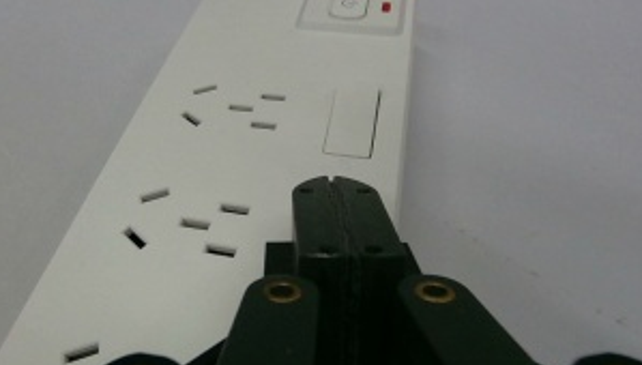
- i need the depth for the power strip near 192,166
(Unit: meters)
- Looks like 0.132m.
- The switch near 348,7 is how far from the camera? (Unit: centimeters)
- Maybe 17.4cm.
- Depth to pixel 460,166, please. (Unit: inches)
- 6.4in or so.
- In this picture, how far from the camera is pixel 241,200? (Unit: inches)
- I'd estimate 4.9in.
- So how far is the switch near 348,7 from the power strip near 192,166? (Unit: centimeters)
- 8.8cm
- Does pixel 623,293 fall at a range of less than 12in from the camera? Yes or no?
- Yes.
